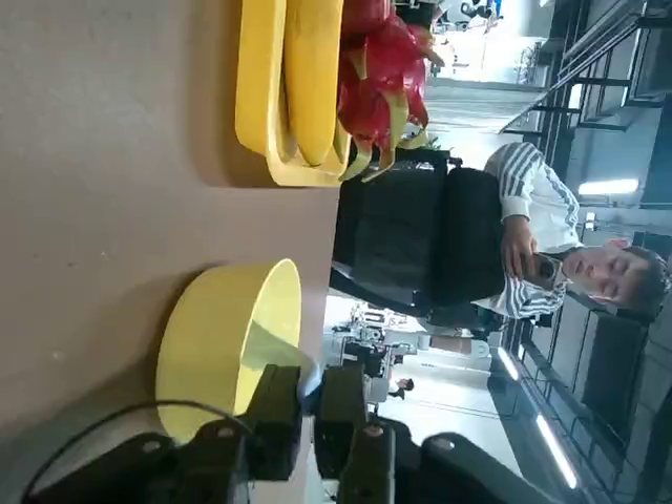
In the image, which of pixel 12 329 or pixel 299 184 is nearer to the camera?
pixel 12 329

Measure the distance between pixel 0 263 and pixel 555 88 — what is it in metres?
7.06

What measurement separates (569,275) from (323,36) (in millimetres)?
1084

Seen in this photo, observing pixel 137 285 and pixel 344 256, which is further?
pixel 344 256

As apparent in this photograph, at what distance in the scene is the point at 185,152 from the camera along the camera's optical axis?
0.20 metres

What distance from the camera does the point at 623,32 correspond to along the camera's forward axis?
4681 millimetres

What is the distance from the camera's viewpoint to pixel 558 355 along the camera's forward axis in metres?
6.11

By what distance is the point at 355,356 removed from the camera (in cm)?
627.5

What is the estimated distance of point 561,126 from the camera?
6.14 m

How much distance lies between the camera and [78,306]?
5.71 inches

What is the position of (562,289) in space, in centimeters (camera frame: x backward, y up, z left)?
(-118.4, -9.7, -65.4)

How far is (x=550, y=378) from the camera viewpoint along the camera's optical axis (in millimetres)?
5977

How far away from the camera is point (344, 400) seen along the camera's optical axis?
124 millimetres

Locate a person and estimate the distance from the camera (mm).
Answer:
(529, 236), 1073 mm

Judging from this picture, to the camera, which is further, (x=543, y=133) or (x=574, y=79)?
(x=543, y=133)

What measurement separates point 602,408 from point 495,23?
519.9 centimetres

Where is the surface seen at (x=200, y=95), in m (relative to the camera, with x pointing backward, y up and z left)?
(-0.205, 0.082, 0.071)

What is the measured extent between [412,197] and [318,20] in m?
0.93

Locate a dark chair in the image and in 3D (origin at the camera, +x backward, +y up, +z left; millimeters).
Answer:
[419, 247], at (-1148, 26, -226)
